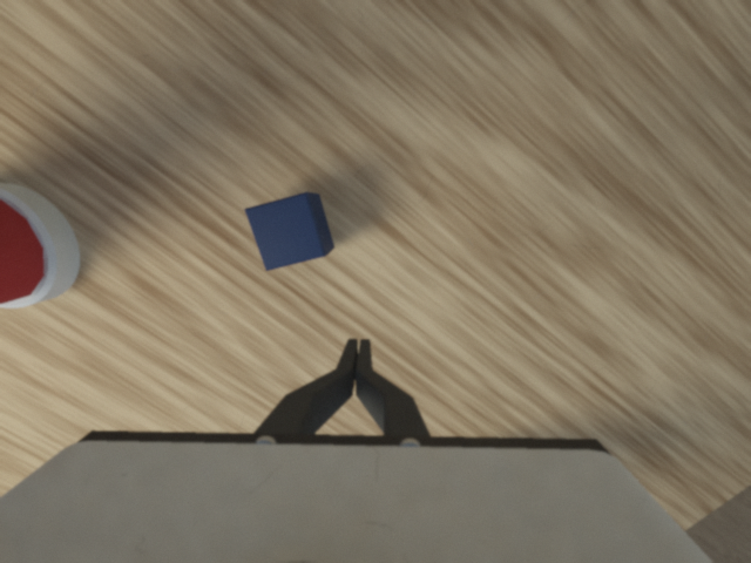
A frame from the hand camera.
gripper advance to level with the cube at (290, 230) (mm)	58
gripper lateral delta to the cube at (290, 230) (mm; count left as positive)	+46
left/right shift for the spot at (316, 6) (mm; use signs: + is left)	+31
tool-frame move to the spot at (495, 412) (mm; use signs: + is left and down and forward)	-110, +109, +99
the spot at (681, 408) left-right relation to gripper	right
